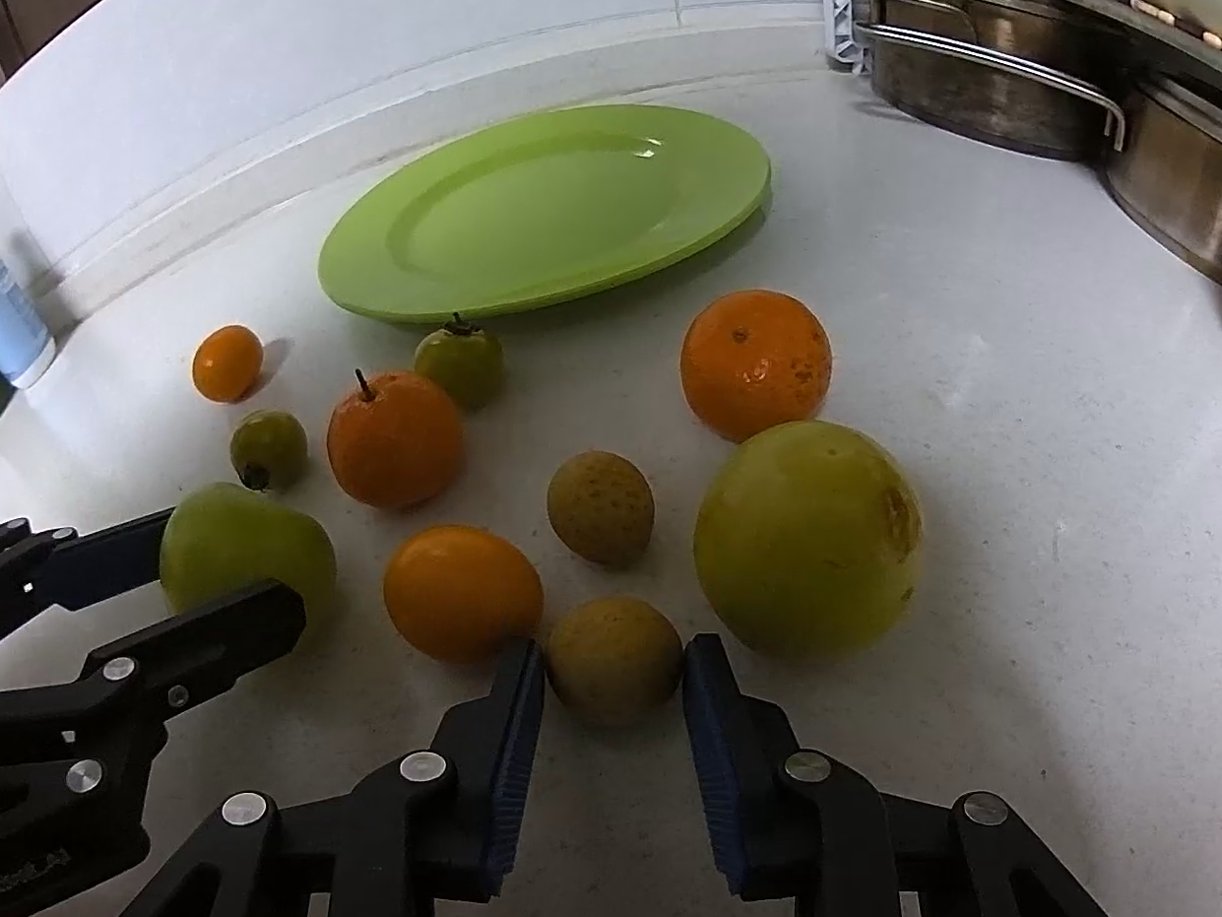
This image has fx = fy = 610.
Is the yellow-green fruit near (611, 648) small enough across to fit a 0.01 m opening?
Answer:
No
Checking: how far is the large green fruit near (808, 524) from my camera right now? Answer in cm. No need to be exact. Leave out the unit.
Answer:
10
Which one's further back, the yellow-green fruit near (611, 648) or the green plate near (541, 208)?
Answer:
green plate
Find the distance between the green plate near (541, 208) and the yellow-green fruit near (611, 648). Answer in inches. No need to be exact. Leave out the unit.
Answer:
9
